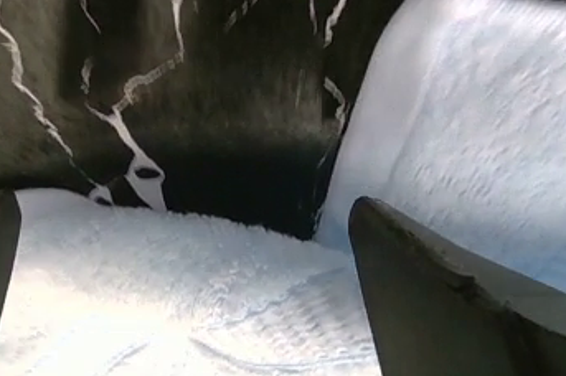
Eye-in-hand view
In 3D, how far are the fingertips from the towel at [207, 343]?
About 2.2 inches straight-line.

